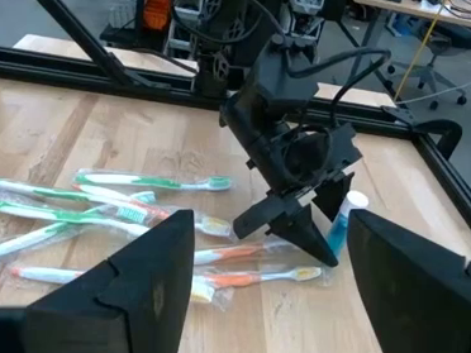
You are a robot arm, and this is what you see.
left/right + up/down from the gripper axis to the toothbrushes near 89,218 Go 16.0 cm left and 15.7 cm down.
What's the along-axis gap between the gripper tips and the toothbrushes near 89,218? Estimated 28.1 cm.
